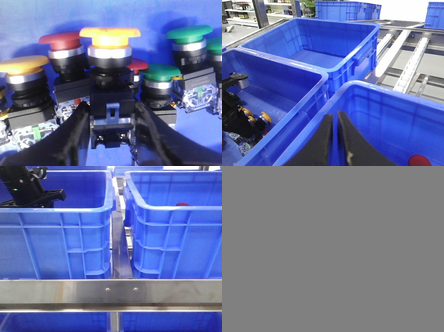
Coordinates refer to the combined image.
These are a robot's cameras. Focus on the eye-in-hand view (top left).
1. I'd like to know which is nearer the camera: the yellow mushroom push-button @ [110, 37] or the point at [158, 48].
The nearer one is the yellow mushroom push-button @ [110, 37].
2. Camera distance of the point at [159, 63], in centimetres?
The camera is 18.5cm from the point at [159, 63].
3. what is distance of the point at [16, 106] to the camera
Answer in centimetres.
13.8cm.
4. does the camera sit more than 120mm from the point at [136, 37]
yes
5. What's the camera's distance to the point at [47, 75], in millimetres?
It's 165mm away.
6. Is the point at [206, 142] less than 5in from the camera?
no
